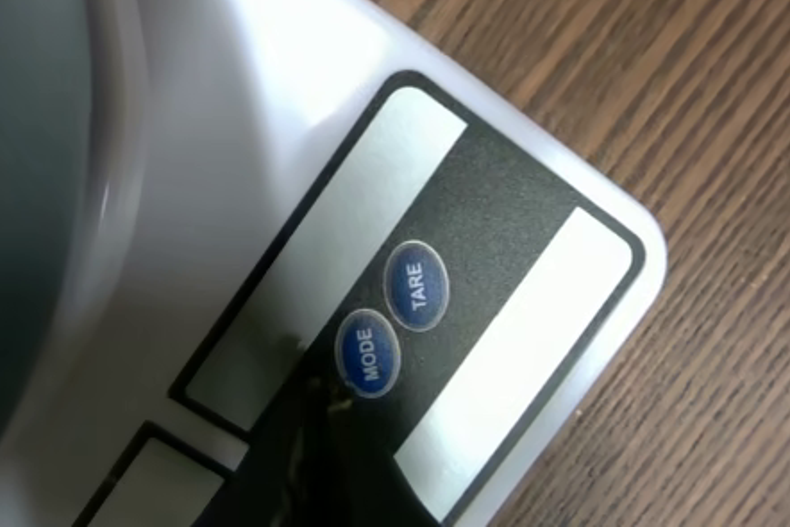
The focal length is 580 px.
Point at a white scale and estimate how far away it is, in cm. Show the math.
Position in the image: (295, 115)
Edges: (87, 208), (640, 314)
Span in pixels = √((640 - 87)² + (314 - 208)²) = 563 px
Physical span ≈ 9.7 cm
Depth = focal length · physical span / span in pixels = 580 · 9.7 / 563 = 10.0 cm
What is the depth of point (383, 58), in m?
0.10
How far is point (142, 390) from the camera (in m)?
0.10
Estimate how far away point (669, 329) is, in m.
0.12
